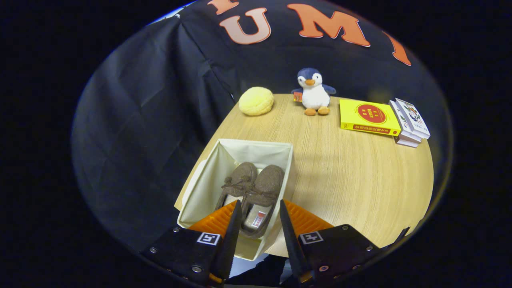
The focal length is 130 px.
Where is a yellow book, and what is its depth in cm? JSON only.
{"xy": [367, 117], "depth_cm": 36.8}
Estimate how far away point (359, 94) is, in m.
0.496
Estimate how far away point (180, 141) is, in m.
0.797
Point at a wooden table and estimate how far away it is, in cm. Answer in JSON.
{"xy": [351, 180], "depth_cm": 32.0}
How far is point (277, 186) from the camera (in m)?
0.282
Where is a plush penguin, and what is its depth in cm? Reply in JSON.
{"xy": [315, 93], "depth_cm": 44.9}
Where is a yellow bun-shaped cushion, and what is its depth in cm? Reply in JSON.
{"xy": [256, 101], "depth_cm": 53.2}
